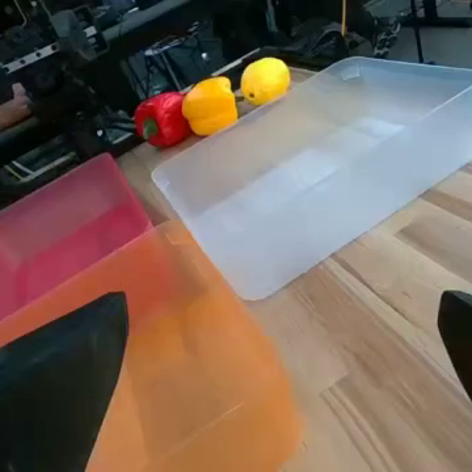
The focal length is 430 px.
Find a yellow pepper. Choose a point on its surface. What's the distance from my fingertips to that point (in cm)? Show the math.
Where the fingertips would meet: pixel (292, 310), depth: about 10.9 cm
Yellow pepper: pixel (210, 110), depth: about 59.1 cm
Ahead = object depth - fingertip depth = 59.1 - 10.9 = 48.2 cm
Right of the fingertips: about -6.8 cm
Down from the fingertips: about -19.7 cm
Total distance = sqrt(ahead^2 + right^2 + down^2) = sqrt(48.2^2 + (-6.8)^2 + (-19.7)^2) = 52.5 cm
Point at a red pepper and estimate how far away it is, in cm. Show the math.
Position in the image: (160, 122)
Edge pixels: (155, 96), (166, 146)
Apparent size = sqrt((166 - 155)^2 + (146 - 96)^2) = 51 px
True size: about 7.5 cm
Distance from the camera = focal length * true size / apparent size = 430 * 7.5 / 51 = 63.2 cm
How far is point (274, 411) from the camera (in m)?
0.20
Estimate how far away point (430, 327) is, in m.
0.25
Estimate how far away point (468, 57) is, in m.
2.50
